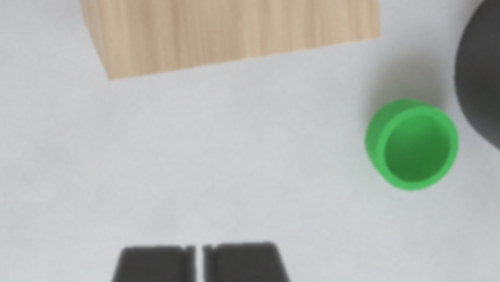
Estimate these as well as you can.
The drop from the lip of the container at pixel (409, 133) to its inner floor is 0.012m.
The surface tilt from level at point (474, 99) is 88 deg.
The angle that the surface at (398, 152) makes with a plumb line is 90 deg.
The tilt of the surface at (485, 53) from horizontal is 88 deg.
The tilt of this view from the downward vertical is 25 deg.
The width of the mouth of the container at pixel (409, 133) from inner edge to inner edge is 0.025m.
